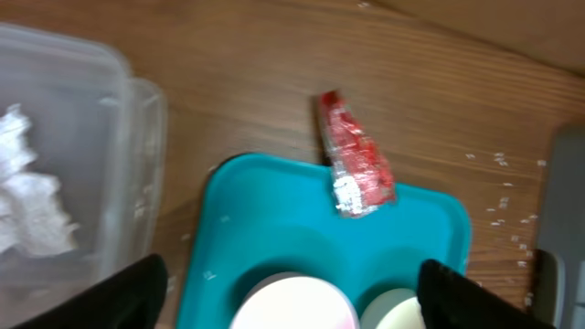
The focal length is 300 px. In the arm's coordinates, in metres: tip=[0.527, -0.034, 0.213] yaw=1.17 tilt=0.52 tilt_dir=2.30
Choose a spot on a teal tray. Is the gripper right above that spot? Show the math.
Teal tray: pixel (275, 231)
Spot straight below the gripper: (241, 200)
Offset right in the image ≈ 0.036 m
Offset up in the image ≈ -0.033 m
Image right, in the arm's axes = (cos(yaw), sin(yaw)) = (cos(1.17), sin(1.17)) = (0.390, 0.921)
Image up, in the arm's axes = (-sin(yaw), cos(yaw)) = (-0.921, 0.390)
Move = offset right × image right + offset up × image up = 0.036 × (0.390, 0.921) + (-0.033) × (-0.921, 0.390) = (0.044, 0.020) m
Goal = tip + move = (0.527, -0.034) + (0.044, 0.020) = (0.571, -0.014) m
Length of the move = √(0.044² + 0.020²) = 0.048 m
Lined up (within 0.02 m)? 0.048 ≥ 0.02, so no
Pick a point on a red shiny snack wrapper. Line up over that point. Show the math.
Red shiny snack wrapper: pixel (362, 175)
Spot straight below the gripper: (241, 200)
Offset right in the image ≈ 0.119 m
Offset up in the image ≈ 0.027 m
Image right, in the arm's axes = (cos(yaw), sin(yaw)) = (cos(1.17), sin(1.17)) = (0.390, 0.921)
Image up, in the arm's axes = (-sin(yaw), cos(yaw)) = (-0.921, 0.390)
Move = offset right × image right + offset up × image up = 0.119 × (0.390, 0.921) + 0.027 × (-0.921, 0.390) = (0.022, 0.120) m
Goal = tip + move = (0.527, -0.034) + (0.022, 0.120) = (0.549, 0.086) m
Length of the move = √(0.022² + 0.120²) = 0.122 m
Lined up before moving (within 0.02 m)? 0.122 ≥ 0.02, so no
